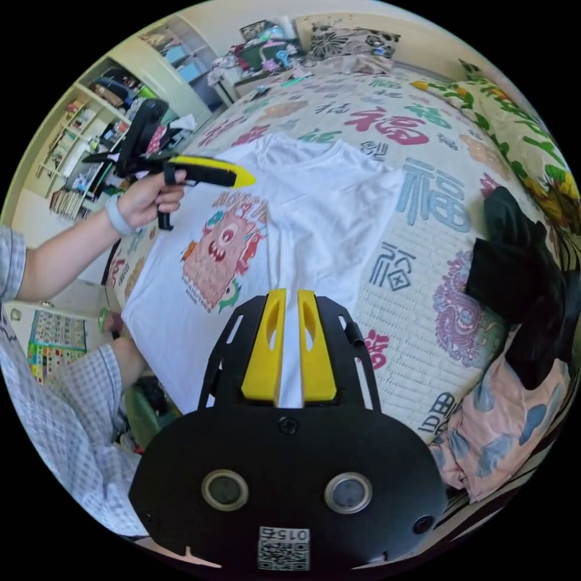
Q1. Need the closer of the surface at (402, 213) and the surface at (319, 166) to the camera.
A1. The surface at (402, 213).

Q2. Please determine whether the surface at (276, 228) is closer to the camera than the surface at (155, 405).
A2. Yep.

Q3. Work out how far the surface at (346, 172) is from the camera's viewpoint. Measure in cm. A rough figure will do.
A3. ~24 centimetres.

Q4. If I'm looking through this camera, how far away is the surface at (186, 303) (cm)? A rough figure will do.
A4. ~31 centimetres.

